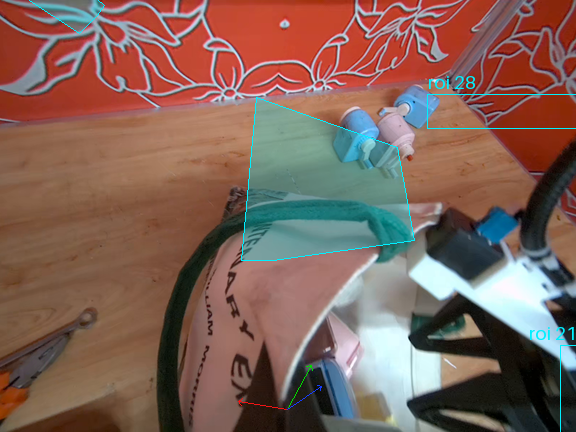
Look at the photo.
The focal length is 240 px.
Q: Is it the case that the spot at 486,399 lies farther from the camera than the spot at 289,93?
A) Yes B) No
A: B
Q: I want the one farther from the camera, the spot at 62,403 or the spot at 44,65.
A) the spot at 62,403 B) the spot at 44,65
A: B
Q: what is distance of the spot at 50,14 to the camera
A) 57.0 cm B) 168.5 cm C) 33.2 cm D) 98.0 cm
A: C
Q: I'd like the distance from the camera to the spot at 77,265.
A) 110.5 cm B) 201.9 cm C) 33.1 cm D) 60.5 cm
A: C
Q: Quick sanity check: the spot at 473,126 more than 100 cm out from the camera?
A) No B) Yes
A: A
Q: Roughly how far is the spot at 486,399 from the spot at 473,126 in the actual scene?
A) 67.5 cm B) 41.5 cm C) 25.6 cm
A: A
